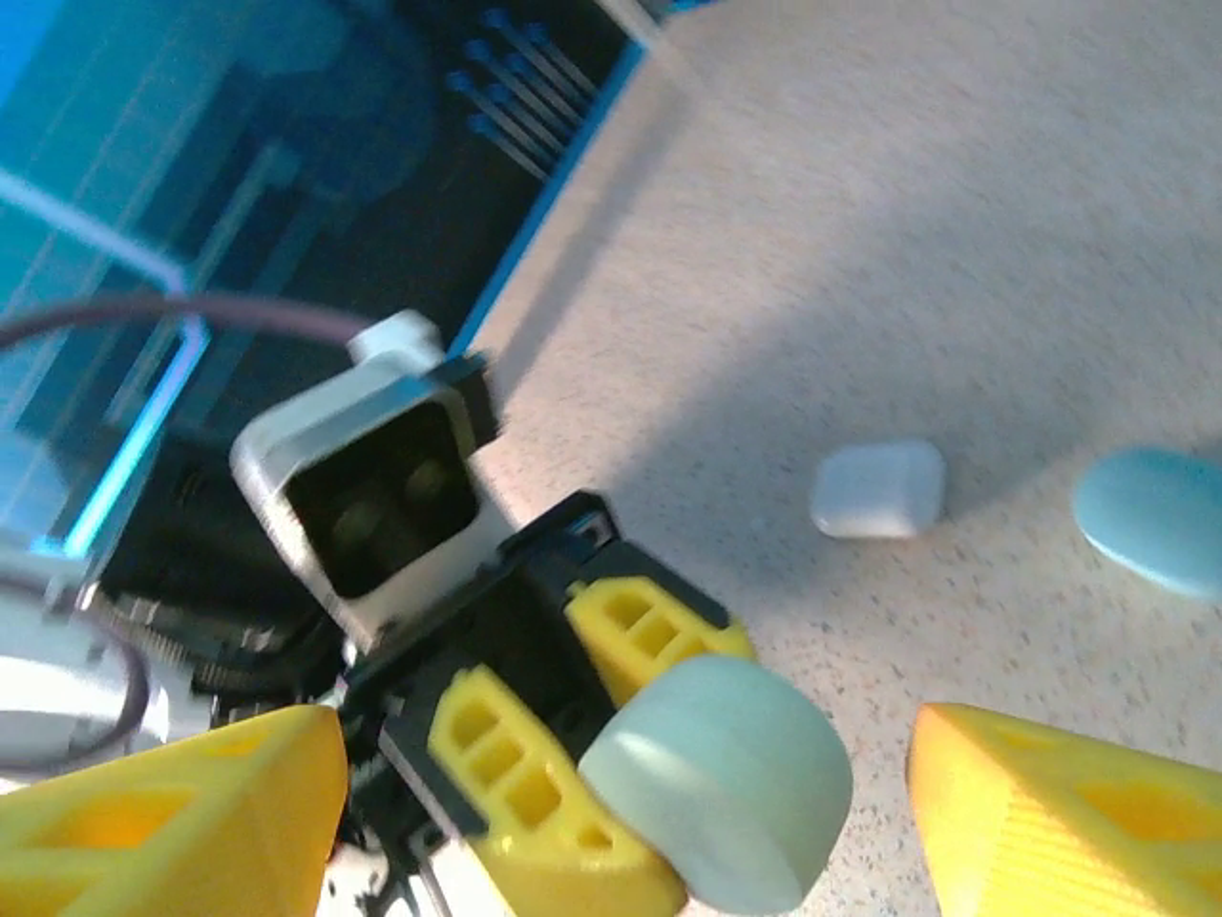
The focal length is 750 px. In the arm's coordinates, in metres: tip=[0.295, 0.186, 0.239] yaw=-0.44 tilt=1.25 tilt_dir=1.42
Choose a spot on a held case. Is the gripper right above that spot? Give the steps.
Held case: pixel (726, 776)
Where the gripper would land: (767, 797)
Error right in the image ≈ -0.004 m
Error up in the image ≈ 0.003 m
Image right, in the arm's axes = (cos(yaw), sin(yaw)) = (cos(-0.44), sin(-0.44)) = (0.905, -0.426)
Image up, in the arm's axes = (-sin(yaw), cos(yaw)) = (0.426, 0.905)
Move = error right · image right + error up · image up = -0.004 · (0.905, -0.426) + 0.003 · (0.426, 0.905) = (-0.002, 0.004) m
Goal = tip + move = (0.295, 0.186) + (-0.002, 0.004) = (0.293, 0.190) m
Distance to move = √((-0.002)² + 0.004²) = 0.004 m
Lined up (within 0.02 m)? 0.004 < 0.02, so yes
